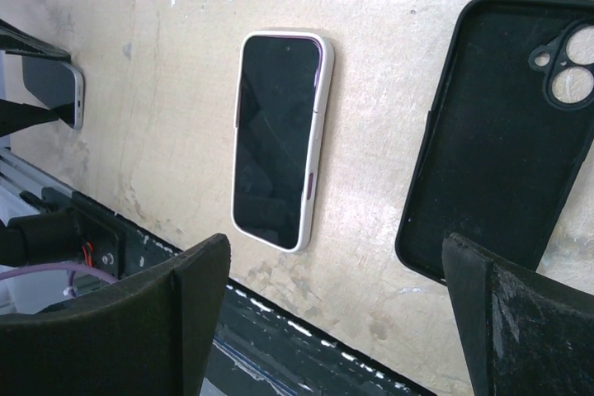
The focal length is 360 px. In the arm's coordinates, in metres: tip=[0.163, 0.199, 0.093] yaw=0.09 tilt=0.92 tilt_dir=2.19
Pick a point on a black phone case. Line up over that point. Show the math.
Black phone case: pixel (506, 138)
Spot straight below the gripper: (408, 214)
Gap right in the picture ≈ 0.051 m
Gap up in the picture ≈ 0.044 m
Picture right, in the arm's axes = (cos(yaw), sin(yaw)) = (cos(0.09), sin(0.09)) = (0.996, 0.090)
Picture up, in the arm's axes = (-sin(yaw), cos(yaw)) = (-0.090, 0.996)
Move = gap right * picture right + gap up * picture up = 0.051 * (0.996, 0.090) + 0.044 * (-0.090, 0.996) = (0.047, 0.048) m
Goal = tip + move = (0.163, 0.199) + (0.047, 0.048) = (0.210, 0.247) m
Distance to move = sqrt(0.047^2 + 0.048^2) = 0.067 m
Lined up before moving (within 0.02 m)? 0.067 >= 0.02, so no
